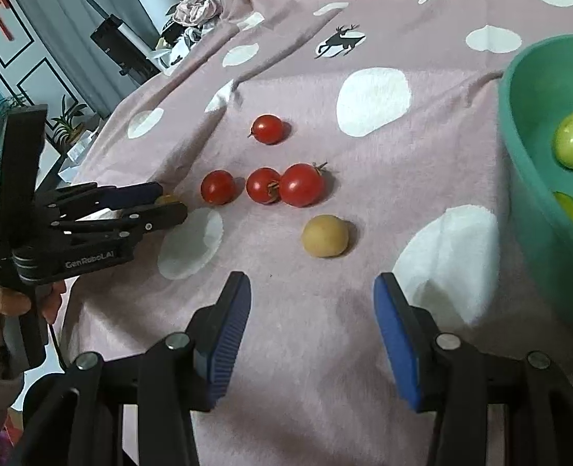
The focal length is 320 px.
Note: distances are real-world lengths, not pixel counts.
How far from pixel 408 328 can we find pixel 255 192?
6.79 inches

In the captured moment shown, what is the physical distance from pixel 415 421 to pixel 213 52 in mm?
622

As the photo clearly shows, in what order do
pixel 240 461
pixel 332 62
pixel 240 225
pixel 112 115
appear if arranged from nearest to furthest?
pixel 240 461, pixel 240 225, pixel 332 62, pixel 112 115

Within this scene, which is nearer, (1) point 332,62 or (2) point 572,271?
(2) point 572,271

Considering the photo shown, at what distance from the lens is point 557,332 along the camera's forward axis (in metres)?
0.10

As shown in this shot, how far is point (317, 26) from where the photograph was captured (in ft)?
1.39

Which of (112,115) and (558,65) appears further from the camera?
(112,115)

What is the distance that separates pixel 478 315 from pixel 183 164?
28.2cm

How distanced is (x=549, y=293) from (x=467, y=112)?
138 mm

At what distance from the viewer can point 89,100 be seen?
77.37 inches

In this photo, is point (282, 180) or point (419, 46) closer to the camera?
point (282, 180)

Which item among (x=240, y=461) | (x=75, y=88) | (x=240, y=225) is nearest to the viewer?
(x=240, y=461)

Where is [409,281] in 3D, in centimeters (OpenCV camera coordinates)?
(6.2, 2.6, 15.2)

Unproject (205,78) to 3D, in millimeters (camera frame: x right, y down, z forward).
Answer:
(-138, -248, 466)

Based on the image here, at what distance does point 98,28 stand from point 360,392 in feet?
5.07

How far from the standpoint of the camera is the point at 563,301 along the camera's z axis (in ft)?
0.30

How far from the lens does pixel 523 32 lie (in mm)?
231

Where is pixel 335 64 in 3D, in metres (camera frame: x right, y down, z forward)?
(0.054, -0.191, 0.324)

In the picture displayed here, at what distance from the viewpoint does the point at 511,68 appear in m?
0.11

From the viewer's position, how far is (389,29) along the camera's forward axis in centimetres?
33.6

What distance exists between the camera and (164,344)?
82 mm

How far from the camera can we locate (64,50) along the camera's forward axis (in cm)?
156.0

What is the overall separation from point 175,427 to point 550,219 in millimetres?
116
